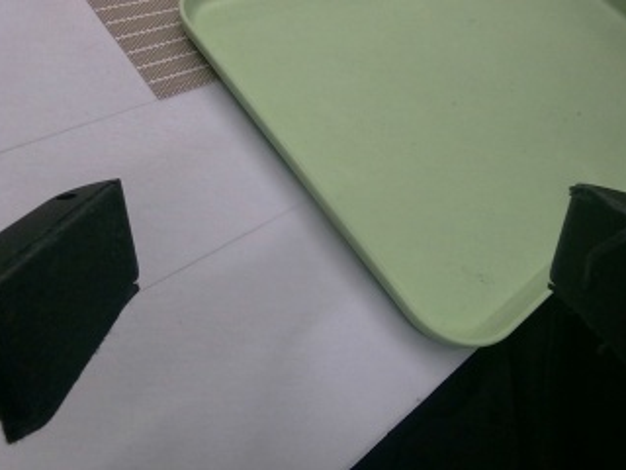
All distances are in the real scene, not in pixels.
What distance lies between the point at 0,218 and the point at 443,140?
0.23 meters

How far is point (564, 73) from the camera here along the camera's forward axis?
0.32 metres

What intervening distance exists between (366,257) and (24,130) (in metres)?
0.17

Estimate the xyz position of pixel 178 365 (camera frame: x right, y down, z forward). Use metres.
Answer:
(-0.053, 0.052, 0.168)

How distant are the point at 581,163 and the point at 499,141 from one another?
6.0 centimetres

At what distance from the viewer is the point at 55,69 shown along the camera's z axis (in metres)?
0.22

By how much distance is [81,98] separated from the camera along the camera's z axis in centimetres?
21.7

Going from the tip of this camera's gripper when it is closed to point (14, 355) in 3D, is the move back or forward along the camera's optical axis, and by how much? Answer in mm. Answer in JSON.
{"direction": "back", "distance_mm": 49}

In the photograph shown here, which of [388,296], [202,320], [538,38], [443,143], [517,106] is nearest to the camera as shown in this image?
[202,320]

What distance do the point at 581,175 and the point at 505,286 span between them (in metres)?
0.11

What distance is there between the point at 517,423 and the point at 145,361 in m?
0.16

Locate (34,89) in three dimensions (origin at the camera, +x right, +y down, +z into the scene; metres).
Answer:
(-0.141, -0.074, 0.214)

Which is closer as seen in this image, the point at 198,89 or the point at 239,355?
the point at 239,355

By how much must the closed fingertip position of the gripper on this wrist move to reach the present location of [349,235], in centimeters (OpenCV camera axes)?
(1.2, 0.5, 9.9)

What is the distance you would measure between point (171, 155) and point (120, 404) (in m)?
0.12

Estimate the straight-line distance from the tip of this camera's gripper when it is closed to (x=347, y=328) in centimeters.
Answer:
9.7

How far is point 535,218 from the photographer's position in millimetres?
244

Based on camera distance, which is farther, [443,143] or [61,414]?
[443,143]

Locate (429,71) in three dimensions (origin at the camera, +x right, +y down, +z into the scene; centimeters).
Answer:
(7.8, -11.0, 28.5)

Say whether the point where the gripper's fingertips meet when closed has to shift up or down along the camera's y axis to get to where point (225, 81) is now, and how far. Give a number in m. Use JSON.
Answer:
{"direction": "up", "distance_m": 0.081}

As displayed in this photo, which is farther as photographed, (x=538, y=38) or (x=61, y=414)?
(x=538, y=38)

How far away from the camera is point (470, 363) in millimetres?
196

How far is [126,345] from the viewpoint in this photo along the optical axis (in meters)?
0.17

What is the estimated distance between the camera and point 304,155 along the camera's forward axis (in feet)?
0.75

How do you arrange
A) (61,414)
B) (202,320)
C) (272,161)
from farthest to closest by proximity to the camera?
(272,161) → (202,320) → (61,414)

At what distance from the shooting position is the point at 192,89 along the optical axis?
237 mm

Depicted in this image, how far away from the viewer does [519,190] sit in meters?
0.25
